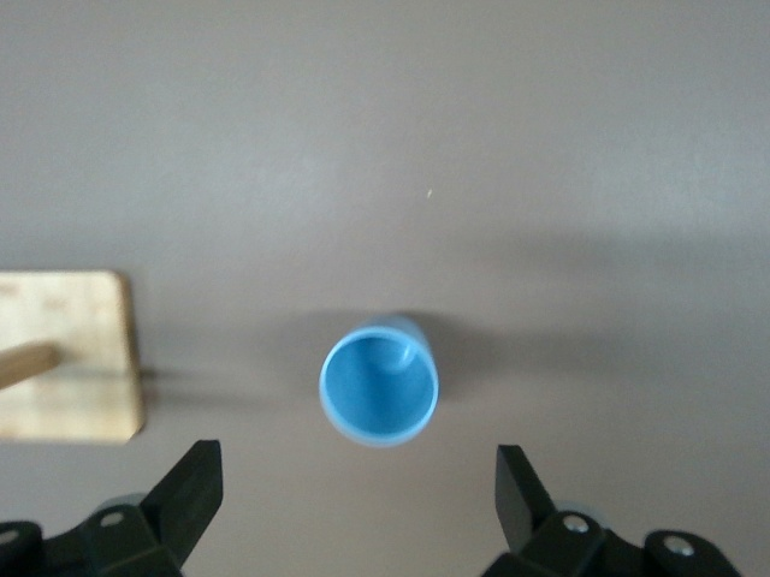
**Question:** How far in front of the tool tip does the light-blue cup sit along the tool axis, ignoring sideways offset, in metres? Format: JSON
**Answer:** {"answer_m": 0.228}

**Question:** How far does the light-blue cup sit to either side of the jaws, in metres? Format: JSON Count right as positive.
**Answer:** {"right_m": 0.001}

